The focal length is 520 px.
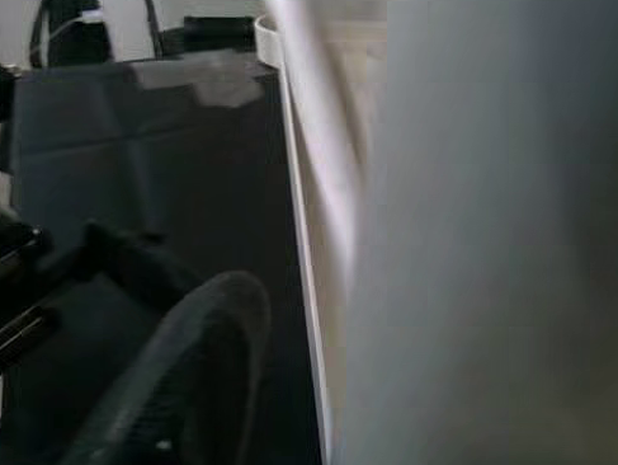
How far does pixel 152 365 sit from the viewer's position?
0.07 meters

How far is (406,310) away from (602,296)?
0.02 metres

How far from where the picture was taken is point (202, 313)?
0.256 feet

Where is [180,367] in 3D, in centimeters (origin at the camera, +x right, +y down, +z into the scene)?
(-1.7, 1.8, 6.9)

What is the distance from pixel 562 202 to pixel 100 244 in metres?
0.21

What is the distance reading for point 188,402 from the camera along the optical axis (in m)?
0.07

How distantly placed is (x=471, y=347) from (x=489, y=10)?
40 mm

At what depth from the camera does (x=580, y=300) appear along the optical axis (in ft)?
0.14

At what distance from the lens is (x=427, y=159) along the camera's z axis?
0.07 m

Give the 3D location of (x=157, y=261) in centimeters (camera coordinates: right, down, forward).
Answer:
(-5.9, 1.1, 20.6)

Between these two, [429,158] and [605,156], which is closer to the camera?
[605,156]

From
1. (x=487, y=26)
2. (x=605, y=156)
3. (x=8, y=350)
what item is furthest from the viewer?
(x=8, y=350)

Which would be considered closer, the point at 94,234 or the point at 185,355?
the point at 185,355

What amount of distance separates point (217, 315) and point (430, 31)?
50mm

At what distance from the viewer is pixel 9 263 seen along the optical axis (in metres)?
0.20

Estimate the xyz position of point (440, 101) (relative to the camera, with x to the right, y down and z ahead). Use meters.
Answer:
(0.017, -0.017, 0.065)

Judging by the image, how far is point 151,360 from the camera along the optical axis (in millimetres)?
69

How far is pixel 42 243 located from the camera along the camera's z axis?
0.21 metres

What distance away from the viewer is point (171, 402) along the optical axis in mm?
66

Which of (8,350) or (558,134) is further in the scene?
(8,350)

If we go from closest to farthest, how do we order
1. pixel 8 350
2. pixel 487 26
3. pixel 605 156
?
pixel 605 156
pixel 487 26
pixel 8 350

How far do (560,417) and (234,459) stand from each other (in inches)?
1.71
